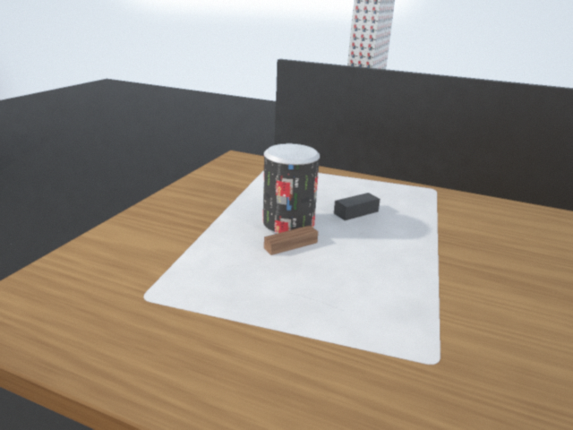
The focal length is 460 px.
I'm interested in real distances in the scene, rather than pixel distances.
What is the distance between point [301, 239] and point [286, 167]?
approximately 96 millimeters

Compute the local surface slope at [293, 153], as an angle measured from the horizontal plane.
approximately 0 degrees

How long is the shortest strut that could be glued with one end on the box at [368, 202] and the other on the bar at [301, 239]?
approximately 74 millimeters

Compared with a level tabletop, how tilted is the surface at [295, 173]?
approximately 90 degrees

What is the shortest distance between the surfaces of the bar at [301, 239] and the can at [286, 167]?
approximately 5 millimeters

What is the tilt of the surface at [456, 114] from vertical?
approximately 0 degrees

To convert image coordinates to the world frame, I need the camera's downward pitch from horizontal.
approximately 26 degrees

